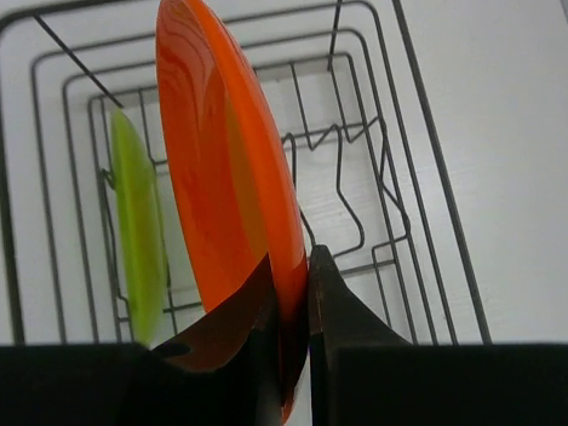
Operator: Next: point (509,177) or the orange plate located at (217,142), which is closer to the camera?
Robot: The orange plate located at (217,142)
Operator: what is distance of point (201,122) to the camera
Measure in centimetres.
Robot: 19.4cm
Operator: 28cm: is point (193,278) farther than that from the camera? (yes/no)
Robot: Yes
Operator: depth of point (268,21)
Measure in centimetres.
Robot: 40.6cm
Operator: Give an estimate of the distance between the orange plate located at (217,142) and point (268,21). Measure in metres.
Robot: 0.259m
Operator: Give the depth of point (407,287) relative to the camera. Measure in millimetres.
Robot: 372mm
